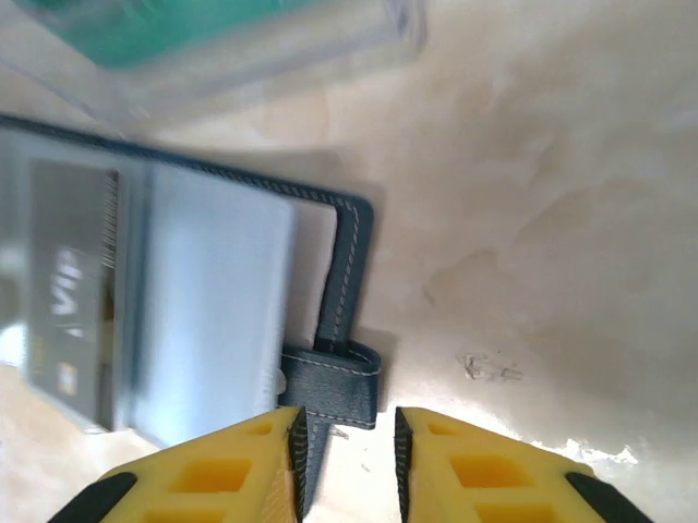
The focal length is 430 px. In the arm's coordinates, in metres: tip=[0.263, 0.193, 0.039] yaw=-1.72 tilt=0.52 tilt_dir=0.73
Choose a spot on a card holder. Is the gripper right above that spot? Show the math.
Card holder: at (331, 375)
Spot straight below the gripper: (394, 377)
Gap right in the picture ≈ -0.016 m
Gap up in the picture ≈ 0.001 m
Picture right, in the arm's axes = (cos(yaw), sin(yaw)) = (cos(-1.72), sin(-1.72)) = (-0.149, -0.989)
Picture up, in the arm's axes = (-sin(yaw), cos(yaw)) = (0.989, -0.149)
Move = gap right × picture right + gap up × picture up = -0.016 × (-0.149, -0.989) + 0.001 × (0.989, -0.149) = (0.003, 0.016) m
New position = tip + move = (0.263, 0.193) + (0.003, 0.016) = (0.266, 0.209) m
Length of the move = √(0.003² + 0.016²) = 0.016 m
Lined up (within 0.02 m)? 0.016 < 0.02, so yes
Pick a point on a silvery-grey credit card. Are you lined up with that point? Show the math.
Silvery-grey credit card: at (73, 209)
Spot straight below the gripper: (394, 377)
Gap right in the picture ≈ -0.105 m
Gap up in the picture ≈ 0.047 m
Picture right, in the arm's axes = (cos(yaw), sin(yaw)) = (cos(-1.72), sin(-1.72)) = (-0.149, -0.989)
Picture up, in the arm's axes = (-sin(yaw), cos(yaw)) = (0.989, -0.149)
Move = gap right × picture right + gap up × picture up = -0.105 × (-0.149, -0.989) + 0.047 × (0.989, -0.149) = (0.062, 0.097) m
New position = tip + move = (0.263, 0.193) + (0.062, 0.097) = (0.325, 0.290) m
Length of the move = √(0.062² + 0.097²) = 0.115 m
Lined up (within 0.02 m)? 0.115 ≥ 0.02, so no
